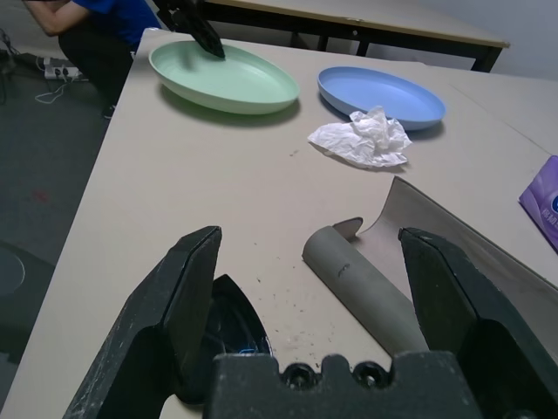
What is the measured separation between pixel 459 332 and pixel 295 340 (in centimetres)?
13.0

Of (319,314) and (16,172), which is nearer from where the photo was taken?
(319,314)

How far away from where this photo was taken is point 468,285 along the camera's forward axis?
0.280ft

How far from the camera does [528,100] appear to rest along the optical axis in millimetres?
699

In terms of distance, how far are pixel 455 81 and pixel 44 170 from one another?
5.081 feet

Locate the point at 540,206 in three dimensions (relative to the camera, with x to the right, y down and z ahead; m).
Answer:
(0.258, 0.001, 0.333)

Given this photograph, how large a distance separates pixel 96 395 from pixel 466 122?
59.9 cm

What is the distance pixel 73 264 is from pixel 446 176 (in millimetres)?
368

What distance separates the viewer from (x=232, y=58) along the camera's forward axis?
1.750 feet

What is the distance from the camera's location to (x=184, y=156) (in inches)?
12.53

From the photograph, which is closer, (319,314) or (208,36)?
(319,314)

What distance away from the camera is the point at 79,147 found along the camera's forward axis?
63.92 inches

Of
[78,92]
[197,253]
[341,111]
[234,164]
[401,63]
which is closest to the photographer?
[197,253]

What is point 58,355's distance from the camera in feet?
0.547

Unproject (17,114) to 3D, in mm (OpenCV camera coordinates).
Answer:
(-1321, -468, 1762)

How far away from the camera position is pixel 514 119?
1.931 ft

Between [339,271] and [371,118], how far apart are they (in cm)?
21.0

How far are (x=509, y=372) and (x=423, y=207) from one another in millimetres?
198

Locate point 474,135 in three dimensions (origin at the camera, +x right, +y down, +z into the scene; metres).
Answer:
(0.289, -0.102, 0.496)

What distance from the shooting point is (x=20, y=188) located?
134.5cm

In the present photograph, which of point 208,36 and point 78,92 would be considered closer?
point 208,36

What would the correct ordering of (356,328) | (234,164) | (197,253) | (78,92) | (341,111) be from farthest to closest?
(78,92) → (341,111) → (234,164) → (356,328) → (197,253)

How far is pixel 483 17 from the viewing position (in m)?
1.787
